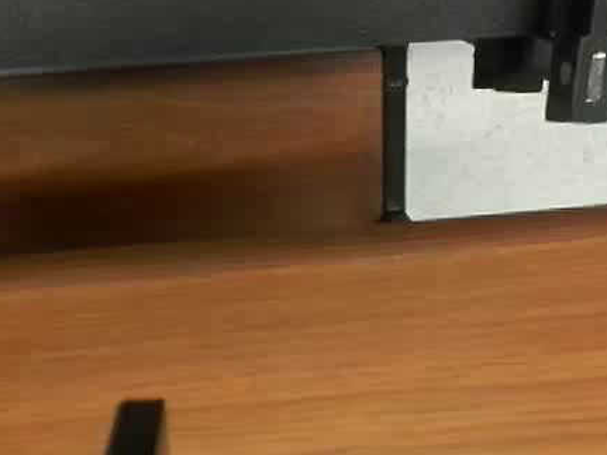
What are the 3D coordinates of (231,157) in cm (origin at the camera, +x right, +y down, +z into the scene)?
(-7.3, -7.0, 105.5)

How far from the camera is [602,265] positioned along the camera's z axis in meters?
0.433

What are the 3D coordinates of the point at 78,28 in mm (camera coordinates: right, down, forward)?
(-89, -78, 415)

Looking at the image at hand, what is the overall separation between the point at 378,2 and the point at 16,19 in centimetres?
14.4

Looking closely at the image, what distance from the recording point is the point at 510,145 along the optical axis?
1.228 metres

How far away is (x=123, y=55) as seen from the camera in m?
0.423

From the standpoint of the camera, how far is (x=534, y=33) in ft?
1.443

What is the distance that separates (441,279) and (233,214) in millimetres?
669

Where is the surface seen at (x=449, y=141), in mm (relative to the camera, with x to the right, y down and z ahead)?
(169, -98, 1217)

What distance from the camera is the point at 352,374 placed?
434 millimetres

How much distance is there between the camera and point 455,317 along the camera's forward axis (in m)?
0.431

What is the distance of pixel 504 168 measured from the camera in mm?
1236

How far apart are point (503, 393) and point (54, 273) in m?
0.198

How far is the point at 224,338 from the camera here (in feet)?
1.376

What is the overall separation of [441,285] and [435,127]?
801mm

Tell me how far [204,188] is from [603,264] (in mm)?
672

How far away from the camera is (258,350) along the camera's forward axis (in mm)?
423
